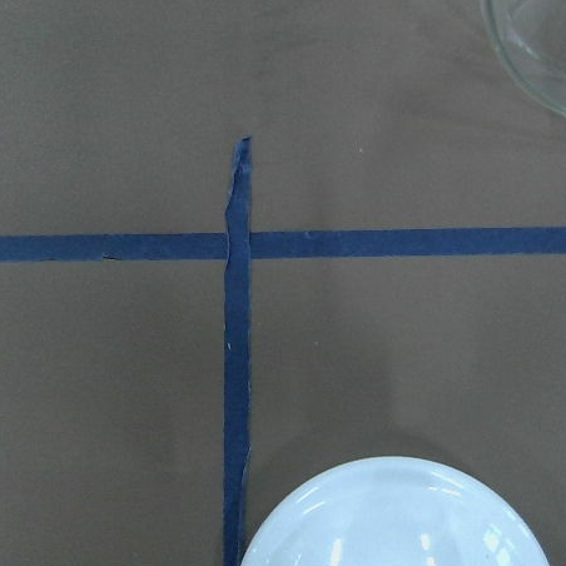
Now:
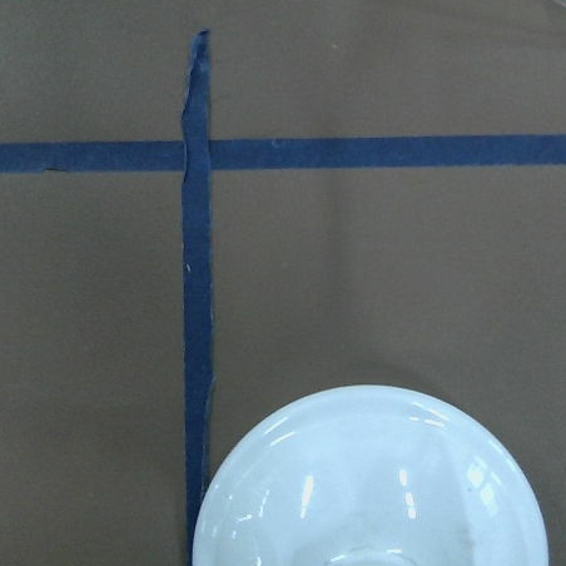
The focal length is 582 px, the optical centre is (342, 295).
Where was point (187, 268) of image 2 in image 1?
[228, 346]
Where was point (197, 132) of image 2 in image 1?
[238, 225]
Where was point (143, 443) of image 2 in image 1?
[185, 508]
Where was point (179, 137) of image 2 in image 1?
[223, 229]
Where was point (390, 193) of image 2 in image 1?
[411, 279]
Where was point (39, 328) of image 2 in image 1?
[94, 400]
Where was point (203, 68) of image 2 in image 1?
[245, 169]
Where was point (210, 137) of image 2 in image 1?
[251, 229]
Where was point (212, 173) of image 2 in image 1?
[251, 261]
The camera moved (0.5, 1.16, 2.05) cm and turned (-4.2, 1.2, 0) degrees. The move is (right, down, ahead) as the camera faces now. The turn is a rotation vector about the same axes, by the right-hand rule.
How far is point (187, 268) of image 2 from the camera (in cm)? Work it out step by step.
Match in image 1: (228, 346)
Lens distortion: small
Corrected for the turn = (228, 346) rotated by (4.2, -1.2, 0) degrees = (216, 303)
Parallax in y = 303 - 268 = 35 px
Pixels from centre = 303 - 295 = 8 px
Depth = (focal length × move down - pixels from centre × move ahead) / parallax = (582 × 1.16 - 8 × 2.05) / 35 = (675.12 - 16.4) / 35 = 658.72 / 35 = 18.8 cm
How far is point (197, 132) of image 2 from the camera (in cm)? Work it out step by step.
Match in image 1: (238, 225)
Lens distortion: small
Corrected for the turn = (238, 225) rotated by (4.2, -1.2, 0) degrees = (224, 181)
Parallax in y = 181 - 132 = 49 px
Pixels from centre = 181 - 295 = -114 px
Depth = (focal length × move down - pixels from centre × move ahead) / parallax = (582 × 1.16 - (-114) × 2.05) / 49 = (675.12 - (-233.7)) / 49 = 908.82 / 49 = 18.5 cm
